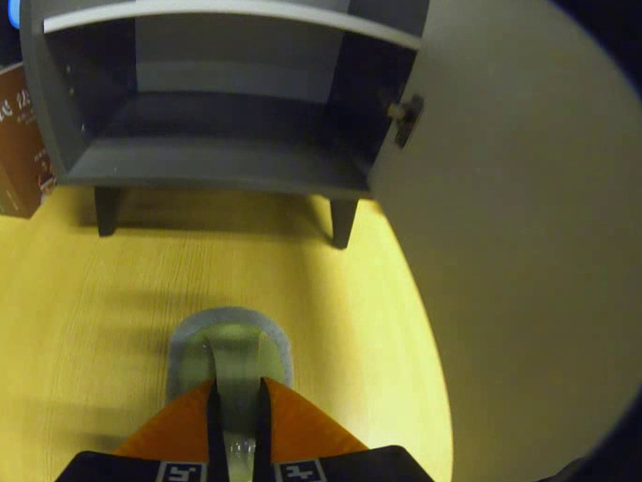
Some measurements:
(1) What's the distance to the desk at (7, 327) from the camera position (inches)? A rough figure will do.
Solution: 7 in
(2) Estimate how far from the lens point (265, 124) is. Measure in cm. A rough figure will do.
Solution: 39 cm
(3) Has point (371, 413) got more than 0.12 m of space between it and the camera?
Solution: yes
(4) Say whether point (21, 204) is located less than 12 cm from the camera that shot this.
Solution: no
